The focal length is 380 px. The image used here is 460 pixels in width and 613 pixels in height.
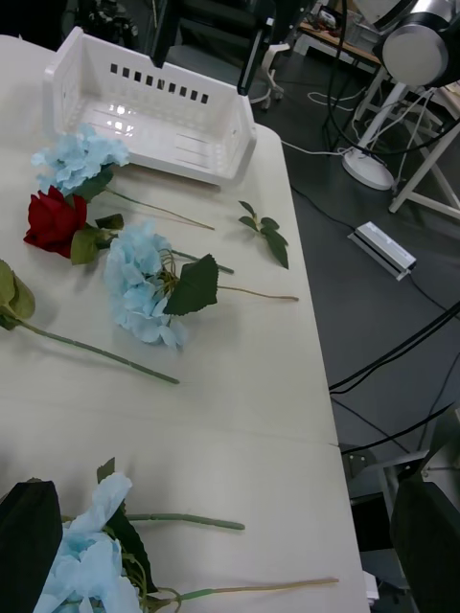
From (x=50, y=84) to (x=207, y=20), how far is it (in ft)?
1.107

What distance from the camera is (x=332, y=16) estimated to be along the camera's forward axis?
2484mm

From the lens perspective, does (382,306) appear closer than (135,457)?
No

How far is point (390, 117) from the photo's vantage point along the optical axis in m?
2.910

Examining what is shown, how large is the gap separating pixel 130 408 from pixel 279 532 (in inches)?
8.03

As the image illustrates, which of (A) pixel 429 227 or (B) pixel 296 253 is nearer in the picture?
(B) pixel 296 253

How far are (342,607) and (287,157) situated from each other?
279.3 centimetres

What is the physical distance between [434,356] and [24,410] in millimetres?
2015

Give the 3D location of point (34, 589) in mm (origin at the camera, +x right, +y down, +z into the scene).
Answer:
(-46, 68, 89)

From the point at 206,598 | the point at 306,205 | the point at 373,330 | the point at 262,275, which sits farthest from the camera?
the point at 306,205

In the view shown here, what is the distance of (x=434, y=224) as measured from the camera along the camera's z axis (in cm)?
284.0

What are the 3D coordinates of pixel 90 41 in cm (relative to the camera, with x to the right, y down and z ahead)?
(-27.0, -52.3, 73.1)

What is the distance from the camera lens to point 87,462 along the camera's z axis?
36.9cm

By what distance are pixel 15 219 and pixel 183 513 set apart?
450 millimetres

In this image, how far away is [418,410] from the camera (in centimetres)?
167.0

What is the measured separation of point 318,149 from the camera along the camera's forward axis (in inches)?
118.13

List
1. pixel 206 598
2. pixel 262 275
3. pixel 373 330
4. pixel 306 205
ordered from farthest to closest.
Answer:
pixel 306 205 > pixel 373 330 > pixel 262 275 > pixel 206 598

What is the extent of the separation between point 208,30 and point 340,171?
9.036 feet

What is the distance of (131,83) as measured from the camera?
807mm

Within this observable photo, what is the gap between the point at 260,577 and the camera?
35.6cm

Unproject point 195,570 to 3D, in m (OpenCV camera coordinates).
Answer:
(-0.030, 0.244, 0.343)

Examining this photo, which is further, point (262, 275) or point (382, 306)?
point (382, 306)

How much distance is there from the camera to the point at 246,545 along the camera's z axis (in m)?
0.370
